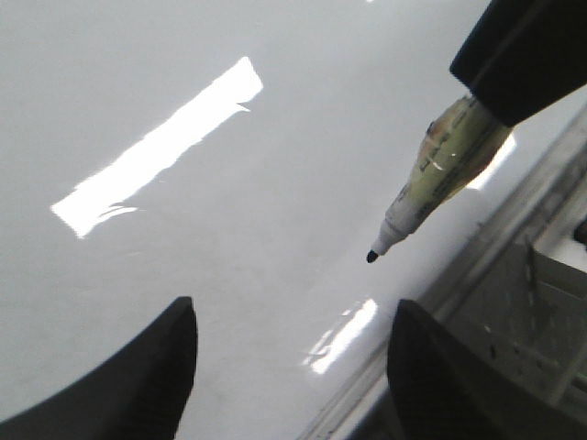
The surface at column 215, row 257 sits 259mm from the camera.
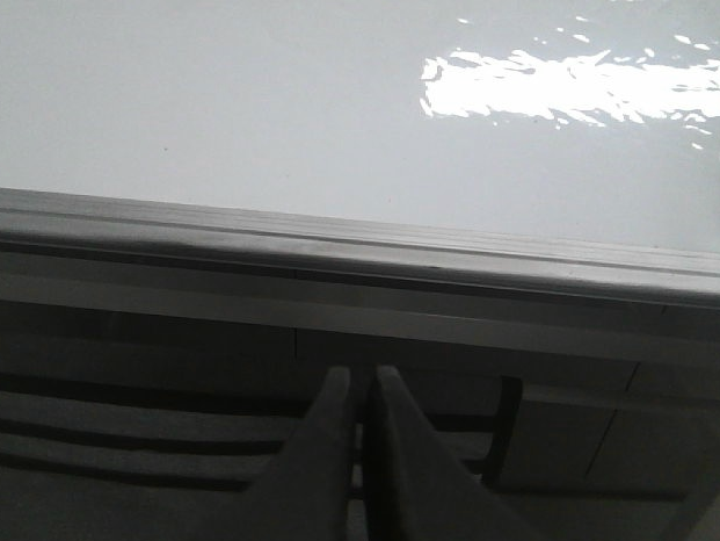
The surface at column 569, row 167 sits 244mm from the camera.
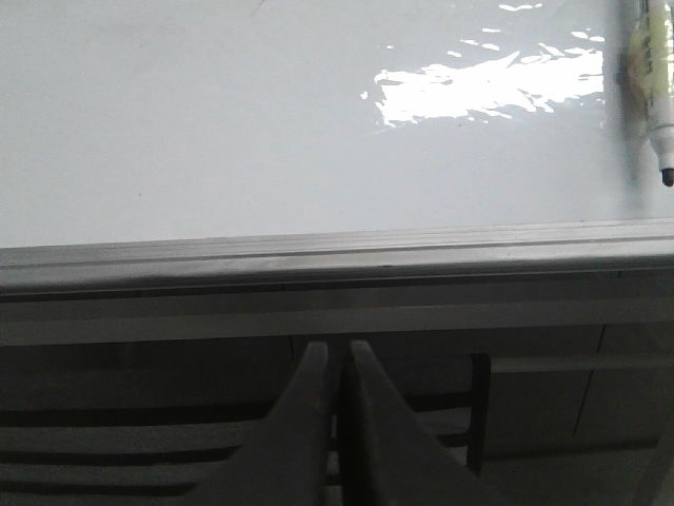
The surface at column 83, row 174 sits 266mm from the camera.
